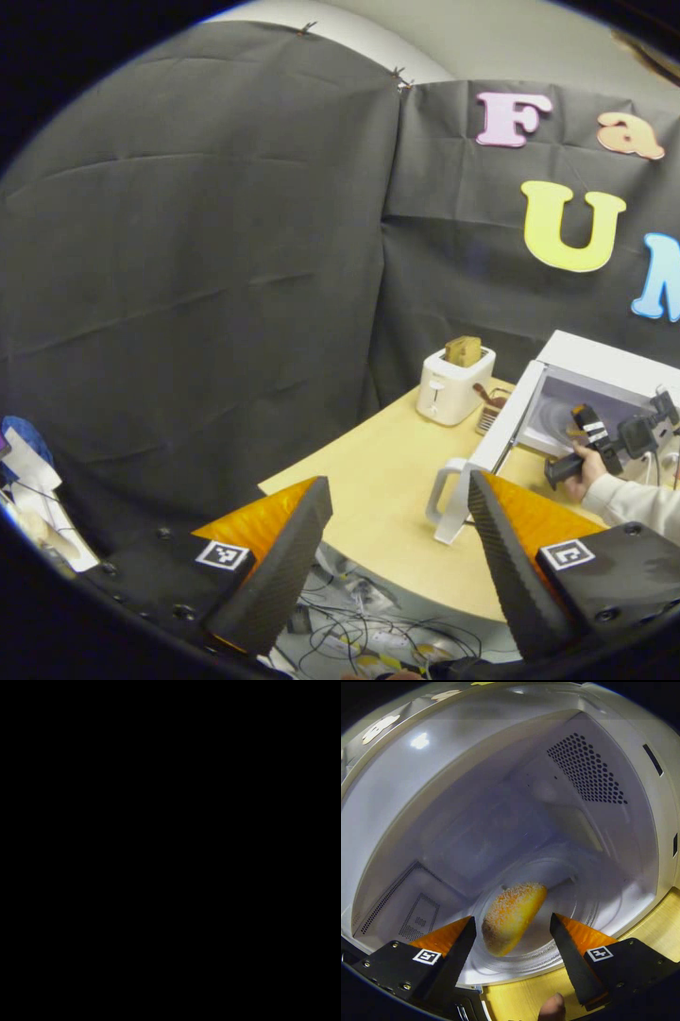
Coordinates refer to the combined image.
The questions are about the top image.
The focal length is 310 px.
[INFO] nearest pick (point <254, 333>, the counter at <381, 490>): counter at <381, 490>
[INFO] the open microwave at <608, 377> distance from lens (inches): 16.7
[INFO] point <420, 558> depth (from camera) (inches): 14.4
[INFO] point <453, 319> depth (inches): 40.9
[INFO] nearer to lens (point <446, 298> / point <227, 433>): point <227, 433>
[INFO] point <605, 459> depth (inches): 11.5
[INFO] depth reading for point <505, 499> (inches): 3.9
